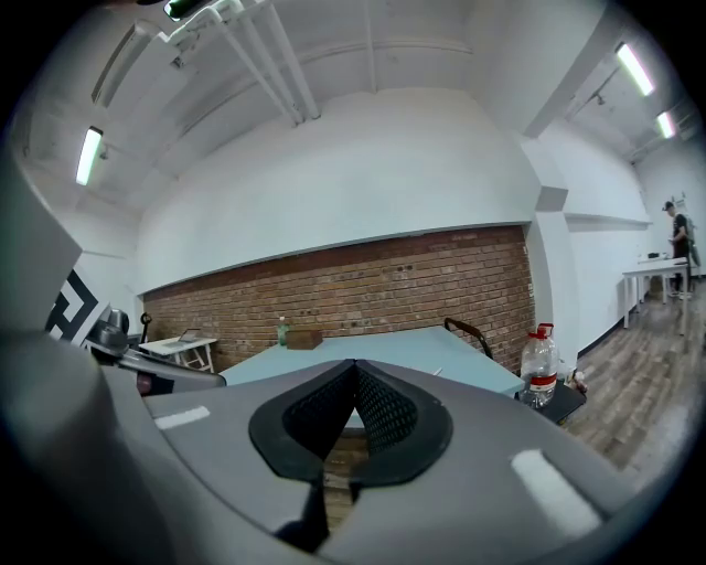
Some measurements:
the point at column 311, row 196 or the table at pixel column 425, row 350 nearer to camera
=> The table at pixel column 425, row 350 is nearer.
Given 500 millimetres, is the point at column 316, row 217 nearer the camera than that?
=> no
camera to the point at column 351, row 209 distance pls
=> Maybe 1080 millimetres.
